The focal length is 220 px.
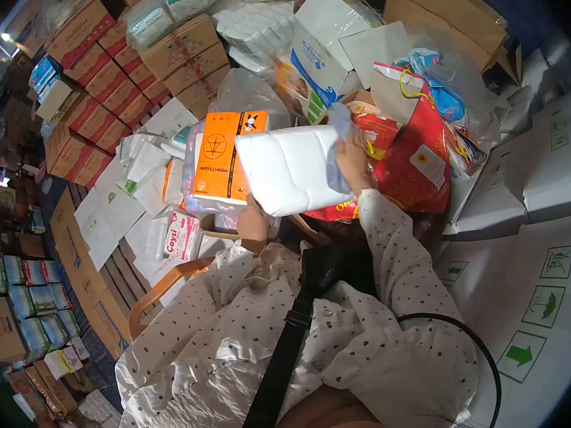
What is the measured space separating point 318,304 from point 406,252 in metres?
0.169

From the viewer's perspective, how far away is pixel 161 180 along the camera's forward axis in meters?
1.254

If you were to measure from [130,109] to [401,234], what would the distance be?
2081 millimetres

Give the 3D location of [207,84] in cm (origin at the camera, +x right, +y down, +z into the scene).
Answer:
(-53.6, -90.0, 126.1)

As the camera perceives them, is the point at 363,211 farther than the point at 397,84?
No

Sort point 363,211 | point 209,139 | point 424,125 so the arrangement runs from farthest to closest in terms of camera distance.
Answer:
point 209,139
point 424,125
point 363,211

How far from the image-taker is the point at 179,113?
1.530 meters

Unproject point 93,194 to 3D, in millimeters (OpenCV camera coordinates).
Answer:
(-1868, -188, 1523)

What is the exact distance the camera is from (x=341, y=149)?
0.476 metres

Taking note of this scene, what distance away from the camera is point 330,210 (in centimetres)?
58.4

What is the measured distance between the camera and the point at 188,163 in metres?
0.819

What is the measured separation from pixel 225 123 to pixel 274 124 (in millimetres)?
160

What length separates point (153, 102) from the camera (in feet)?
5.107

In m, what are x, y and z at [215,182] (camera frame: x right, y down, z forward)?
(-0.216, -0.098, 0.650)

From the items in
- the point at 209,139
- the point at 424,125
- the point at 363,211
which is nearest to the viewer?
the point at 363,211

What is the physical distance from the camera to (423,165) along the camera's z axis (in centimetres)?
50.9

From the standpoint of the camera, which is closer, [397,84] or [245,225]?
[245,225]

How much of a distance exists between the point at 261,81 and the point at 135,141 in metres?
1.127

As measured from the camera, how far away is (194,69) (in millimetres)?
1033

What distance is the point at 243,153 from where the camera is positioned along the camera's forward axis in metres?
0.471

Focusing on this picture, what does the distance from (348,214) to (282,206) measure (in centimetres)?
19.6

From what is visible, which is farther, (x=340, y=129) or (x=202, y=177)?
(x=202, y=177)

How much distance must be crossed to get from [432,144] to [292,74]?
80.2cm
